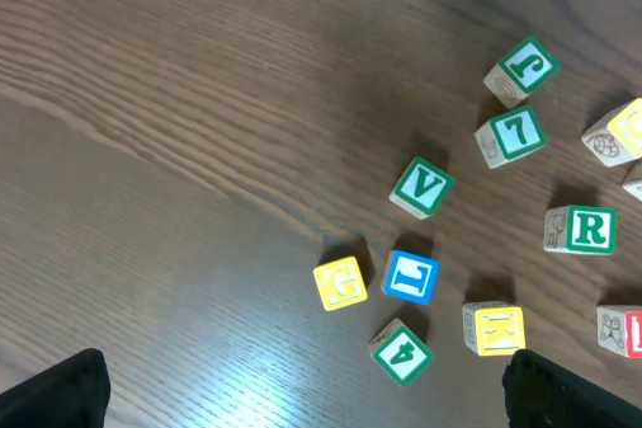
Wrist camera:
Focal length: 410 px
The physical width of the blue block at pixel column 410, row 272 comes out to 32 mm.
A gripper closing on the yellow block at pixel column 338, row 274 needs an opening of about 30 mm.
